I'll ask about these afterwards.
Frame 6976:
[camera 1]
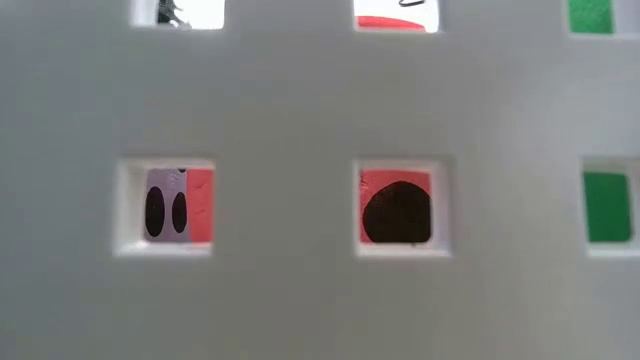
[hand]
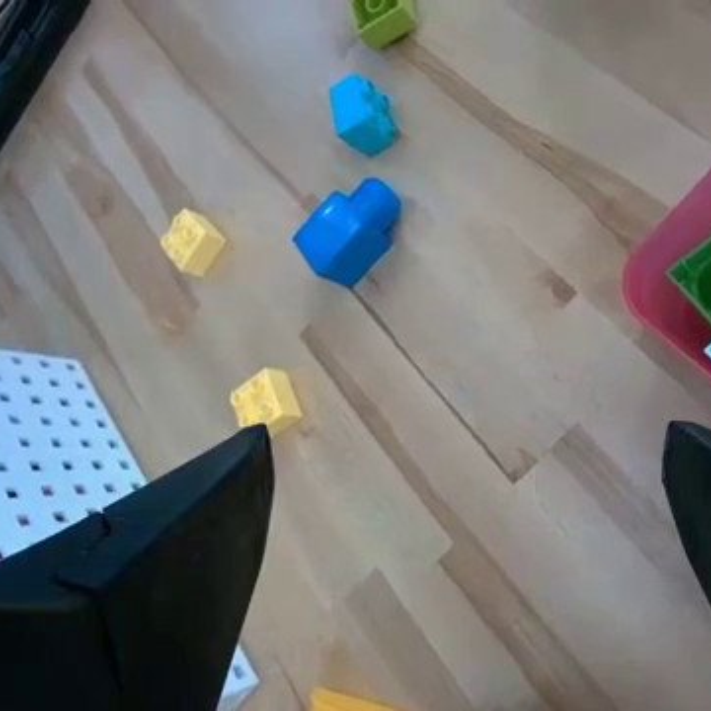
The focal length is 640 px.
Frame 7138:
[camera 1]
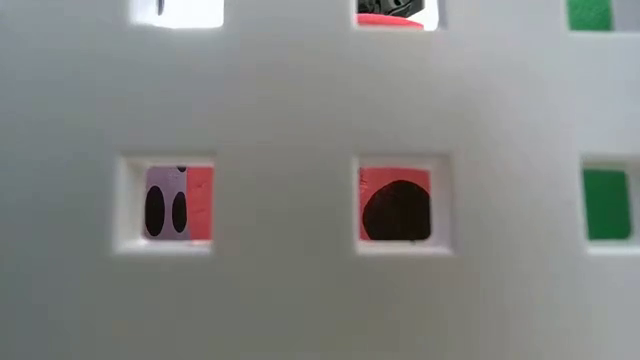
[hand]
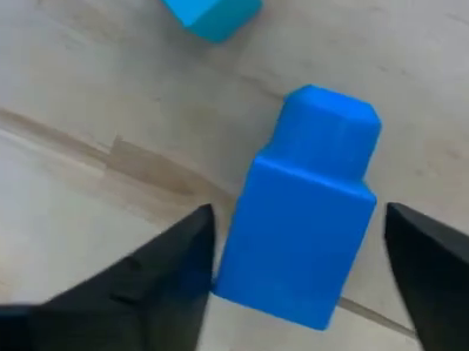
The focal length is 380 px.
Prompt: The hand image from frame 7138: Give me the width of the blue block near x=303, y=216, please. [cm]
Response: 3.0 centimetres

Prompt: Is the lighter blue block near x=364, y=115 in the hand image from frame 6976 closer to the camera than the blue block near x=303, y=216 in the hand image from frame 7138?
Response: no

